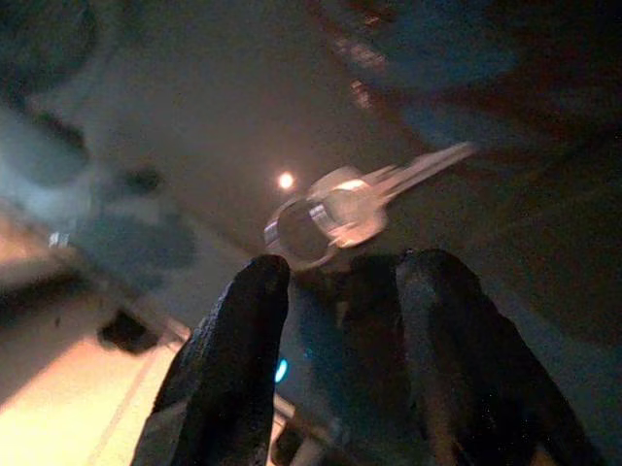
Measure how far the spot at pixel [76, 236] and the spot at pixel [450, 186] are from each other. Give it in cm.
13.6 cm
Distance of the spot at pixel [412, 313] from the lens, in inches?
2.9 in
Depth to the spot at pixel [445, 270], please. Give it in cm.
8.3 cm
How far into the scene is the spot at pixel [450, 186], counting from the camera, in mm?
115 mm
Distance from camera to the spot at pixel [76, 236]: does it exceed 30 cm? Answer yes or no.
No
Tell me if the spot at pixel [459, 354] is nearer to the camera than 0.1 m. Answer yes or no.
Yes
